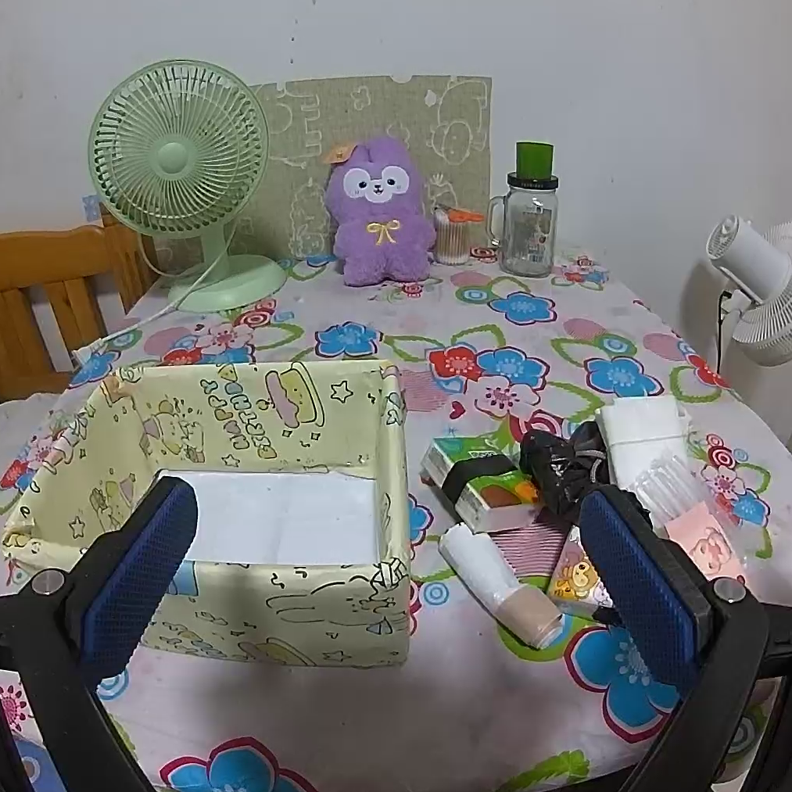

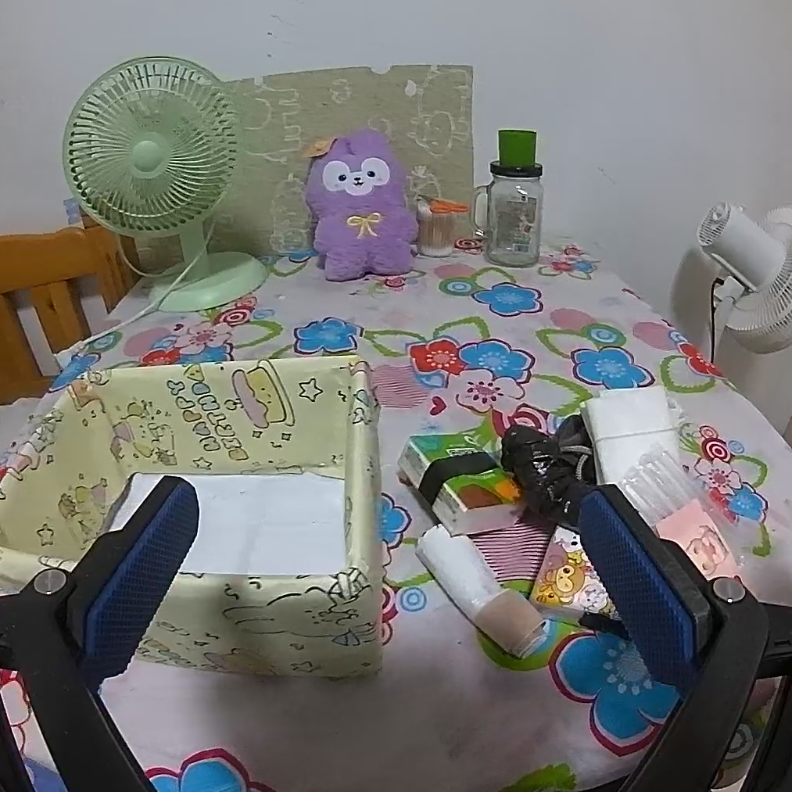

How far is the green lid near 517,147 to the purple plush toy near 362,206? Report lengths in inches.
Approx. 8.6 inches
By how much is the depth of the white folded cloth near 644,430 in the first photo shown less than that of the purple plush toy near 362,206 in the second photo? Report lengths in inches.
12.7 inches
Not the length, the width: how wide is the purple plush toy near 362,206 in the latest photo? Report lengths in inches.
Approx. 5.2 inches
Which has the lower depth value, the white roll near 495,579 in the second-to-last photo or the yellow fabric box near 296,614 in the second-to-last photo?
The yellow fabric box
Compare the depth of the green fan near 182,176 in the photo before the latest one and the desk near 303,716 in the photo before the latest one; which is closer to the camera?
The desk
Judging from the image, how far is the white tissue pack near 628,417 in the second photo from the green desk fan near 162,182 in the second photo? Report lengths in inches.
Approx. 19.4 inches
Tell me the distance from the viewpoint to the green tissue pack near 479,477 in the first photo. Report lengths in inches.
Approx. 11.2 inches
